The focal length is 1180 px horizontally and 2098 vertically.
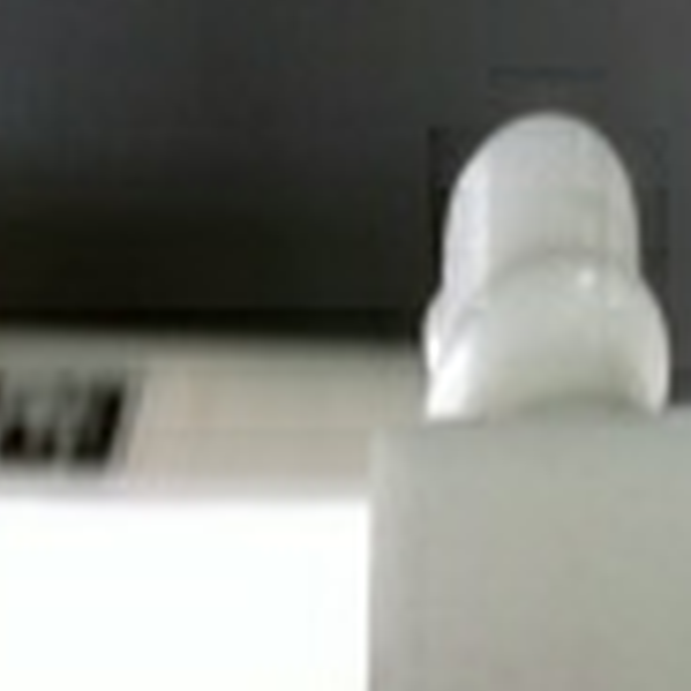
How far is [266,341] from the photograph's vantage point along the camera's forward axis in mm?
188

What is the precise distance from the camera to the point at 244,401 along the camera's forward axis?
15.0cm

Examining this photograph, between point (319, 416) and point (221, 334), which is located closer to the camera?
point (319, 416)

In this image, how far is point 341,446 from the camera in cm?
14.3

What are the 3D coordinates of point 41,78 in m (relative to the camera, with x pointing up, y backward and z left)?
(0.022, -0.181, 0.044)

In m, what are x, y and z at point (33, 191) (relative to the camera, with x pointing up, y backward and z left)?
(0.013, -0.185, 0.046)

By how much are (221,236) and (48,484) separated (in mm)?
37

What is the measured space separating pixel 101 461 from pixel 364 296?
1.74 inches

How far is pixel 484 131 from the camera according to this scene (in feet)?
0.597

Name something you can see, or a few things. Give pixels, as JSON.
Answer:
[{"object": "held leg", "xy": [582, 642]}]

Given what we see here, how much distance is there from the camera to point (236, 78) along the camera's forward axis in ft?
0.594

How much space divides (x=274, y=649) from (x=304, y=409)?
0.055 meters

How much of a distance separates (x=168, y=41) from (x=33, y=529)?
0.046 m

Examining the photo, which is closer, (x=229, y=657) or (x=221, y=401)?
(x=221, y=401)

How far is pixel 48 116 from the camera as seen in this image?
7.18 inches

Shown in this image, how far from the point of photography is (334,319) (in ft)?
0.615

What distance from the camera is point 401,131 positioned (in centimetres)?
18.2
